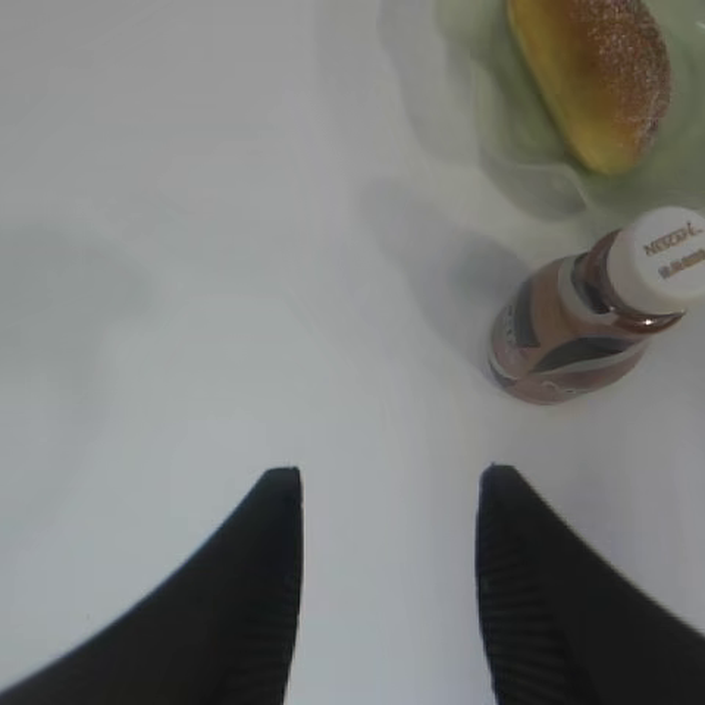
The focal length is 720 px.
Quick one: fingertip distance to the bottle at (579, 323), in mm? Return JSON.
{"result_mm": 165}
